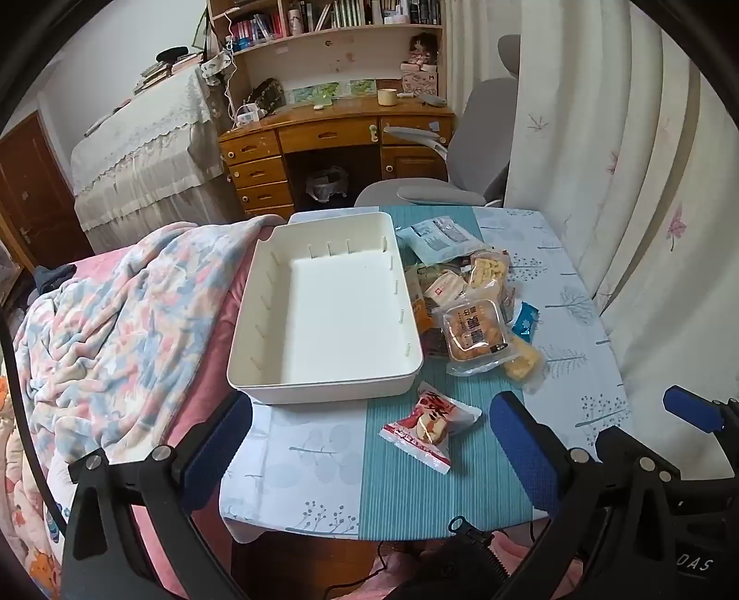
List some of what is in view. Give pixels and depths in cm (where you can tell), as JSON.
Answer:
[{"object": "small blue packet", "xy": [524, 320], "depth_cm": 45.0}, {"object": "empty white bin", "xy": [323, 387], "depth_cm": 36.0}, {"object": "small table", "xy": [314, 461], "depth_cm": 37.5}, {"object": "grey office chair", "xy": [462, 161], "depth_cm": 84.9}, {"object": "pastel blanket", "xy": [115, 323]}, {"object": "red-and-white snack packet", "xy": [427, 424], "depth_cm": 32.7}]

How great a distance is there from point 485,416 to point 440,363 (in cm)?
11.5

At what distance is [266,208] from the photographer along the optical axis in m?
1.55

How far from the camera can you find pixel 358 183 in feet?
5.76

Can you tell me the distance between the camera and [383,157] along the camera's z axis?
4.206ft

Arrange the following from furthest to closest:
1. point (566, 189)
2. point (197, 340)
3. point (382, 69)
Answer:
1. point (382, 69)
2. point (197, 340)
3. point (566, 189)

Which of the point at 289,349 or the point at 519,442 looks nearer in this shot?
the point at 519,442

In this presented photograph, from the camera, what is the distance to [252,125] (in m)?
1.19

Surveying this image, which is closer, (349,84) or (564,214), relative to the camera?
(564,214)

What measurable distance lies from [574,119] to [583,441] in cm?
60.3

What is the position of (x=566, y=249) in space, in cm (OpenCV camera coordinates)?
(44.6, -14.3, 51.7)

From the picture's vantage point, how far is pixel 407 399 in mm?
423

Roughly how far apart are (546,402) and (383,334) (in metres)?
0.31

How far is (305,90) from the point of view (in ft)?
4.45

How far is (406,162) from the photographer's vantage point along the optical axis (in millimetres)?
1292

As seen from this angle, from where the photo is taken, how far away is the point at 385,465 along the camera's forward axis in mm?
367

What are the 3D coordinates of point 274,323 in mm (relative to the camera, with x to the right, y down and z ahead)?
(-176, 19, 515)

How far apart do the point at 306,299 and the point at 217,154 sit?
1.36 metres
